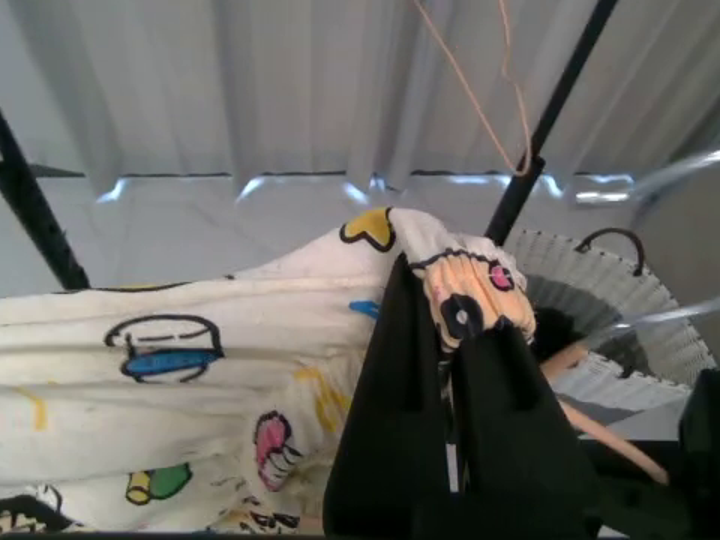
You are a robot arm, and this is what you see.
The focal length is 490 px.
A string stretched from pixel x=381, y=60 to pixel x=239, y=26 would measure 38 cm.
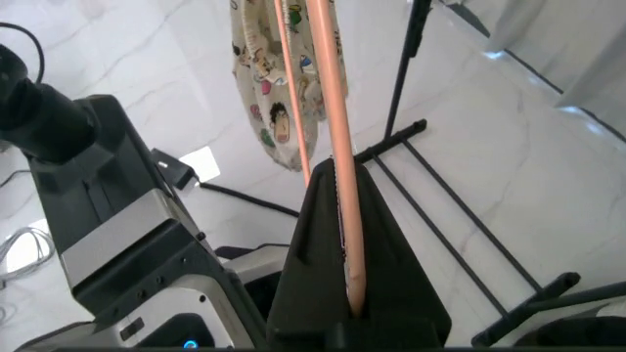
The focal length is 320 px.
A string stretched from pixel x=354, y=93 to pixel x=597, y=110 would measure 97 cm.
